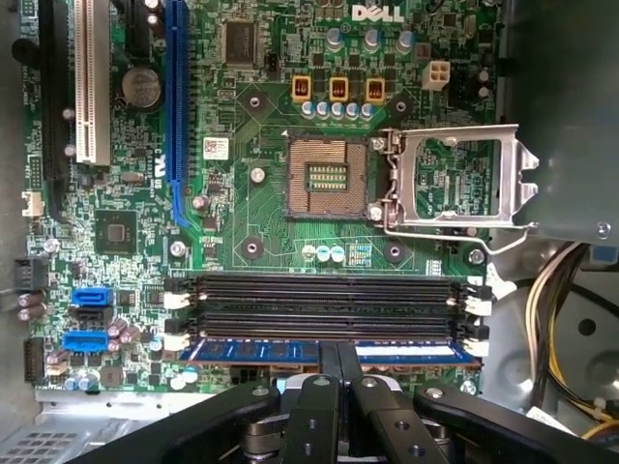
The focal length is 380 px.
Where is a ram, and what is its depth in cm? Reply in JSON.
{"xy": [405, 351], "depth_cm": 18.0}
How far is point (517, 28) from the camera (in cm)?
19.4
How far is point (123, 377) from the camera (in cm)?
20.6
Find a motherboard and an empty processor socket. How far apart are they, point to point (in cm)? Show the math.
Motherboard: pixel (261, 185), depth ~ 19.8 cm
Empty processor socket: pixel (328, 173), depth ~ 19.7 cm
Difference in the image plane ~ 3.5 cm
Depth difference = 19.8 - 19.7 = 0.1 cm
Total distance = sqrt(difference in the image plane**2 + depth difference**2) = sqrt(3.5**2 + 0.1**2) = 3.5 cm
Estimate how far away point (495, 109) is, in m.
0.195
